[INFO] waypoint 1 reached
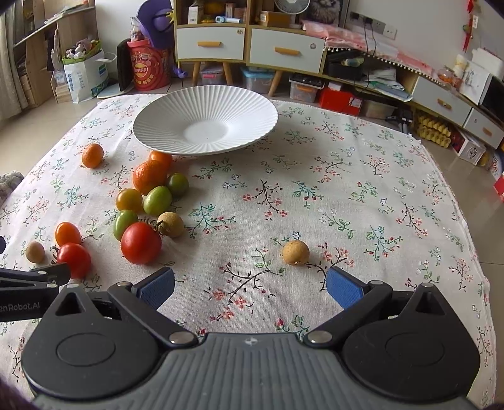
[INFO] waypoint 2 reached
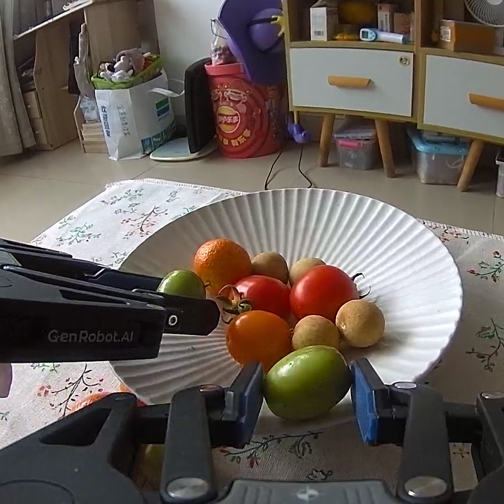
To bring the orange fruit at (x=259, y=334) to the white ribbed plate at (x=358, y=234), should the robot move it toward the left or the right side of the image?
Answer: right
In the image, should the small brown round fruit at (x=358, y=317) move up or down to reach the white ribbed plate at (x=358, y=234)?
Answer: up
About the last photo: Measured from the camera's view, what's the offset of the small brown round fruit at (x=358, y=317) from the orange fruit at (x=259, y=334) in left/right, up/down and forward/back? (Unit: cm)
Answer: 4.9 cm right / 0.9 cm up / 0.2 cm back
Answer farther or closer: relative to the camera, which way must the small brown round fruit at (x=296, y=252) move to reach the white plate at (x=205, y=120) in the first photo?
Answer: farther
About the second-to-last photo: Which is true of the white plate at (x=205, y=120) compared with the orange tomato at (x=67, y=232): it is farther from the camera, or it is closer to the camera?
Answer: farther
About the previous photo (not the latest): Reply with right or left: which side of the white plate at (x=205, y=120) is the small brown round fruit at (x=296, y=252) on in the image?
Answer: right
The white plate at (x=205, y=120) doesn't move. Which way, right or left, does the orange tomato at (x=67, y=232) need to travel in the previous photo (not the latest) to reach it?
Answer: right
